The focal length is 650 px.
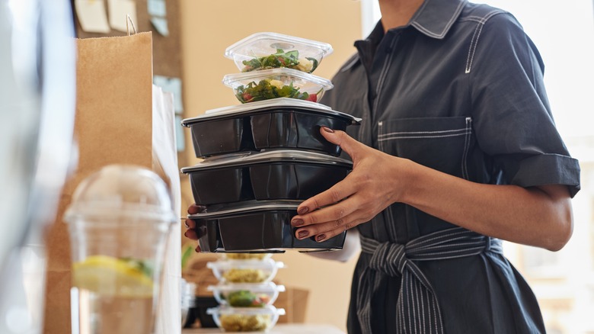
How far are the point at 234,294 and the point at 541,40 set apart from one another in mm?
1681

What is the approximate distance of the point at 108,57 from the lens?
0.96 meters

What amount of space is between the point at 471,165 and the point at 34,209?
0.89 metres

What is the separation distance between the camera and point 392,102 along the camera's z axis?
1.23m

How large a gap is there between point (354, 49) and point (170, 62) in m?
0.85

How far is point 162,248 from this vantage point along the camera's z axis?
18.1 inches

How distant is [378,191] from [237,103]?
1.95 m

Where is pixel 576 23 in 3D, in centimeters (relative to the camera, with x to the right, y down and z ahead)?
(115, -59, 266)

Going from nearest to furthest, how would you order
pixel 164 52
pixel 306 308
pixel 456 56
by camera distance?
pixel 456 56 → pixel 306 308 → pixel 164 52

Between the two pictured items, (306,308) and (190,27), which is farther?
(190,27)

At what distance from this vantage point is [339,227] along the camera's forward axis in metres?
0.93

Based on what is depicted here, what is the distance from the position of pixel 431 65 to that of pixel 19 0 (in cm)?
88

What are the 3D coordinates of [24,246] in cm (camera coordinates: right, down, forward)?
(-19, 5, 44)

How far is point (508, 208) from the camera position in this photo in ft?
3.51

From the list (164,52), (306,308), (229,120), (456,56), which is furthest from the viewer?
(164,52)

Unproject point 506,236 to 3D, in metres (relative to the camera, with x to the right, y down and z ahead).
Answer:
(0.35, 0.12, 1.09)

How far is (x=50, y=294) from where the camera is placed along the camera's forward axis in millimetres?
887

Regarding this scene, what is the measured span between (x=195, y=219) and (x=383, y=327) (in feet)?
1.46

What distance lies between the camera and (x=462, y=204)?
1062 mm

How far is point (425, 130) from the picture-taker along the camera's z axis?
1166mm

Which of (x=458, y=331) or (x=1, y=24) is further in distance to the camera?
(x=458, y=331)

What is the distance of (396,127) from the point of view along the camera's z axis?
1190mm

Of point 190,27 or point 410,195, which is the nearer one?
point 410,195
